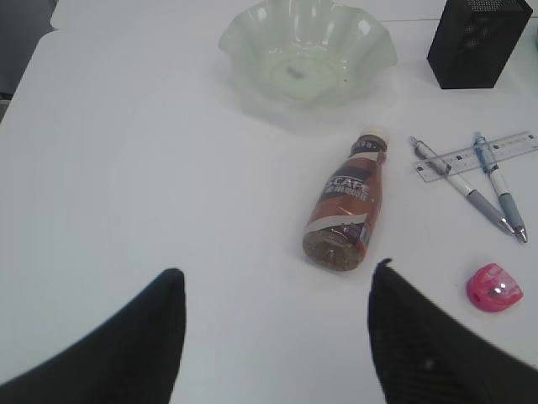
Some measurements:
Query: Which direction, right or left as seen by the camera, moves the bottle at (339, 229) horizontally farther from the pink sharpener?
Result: left
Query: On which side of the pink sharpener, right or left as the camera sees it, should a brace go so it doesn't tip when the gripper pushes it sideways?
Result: right
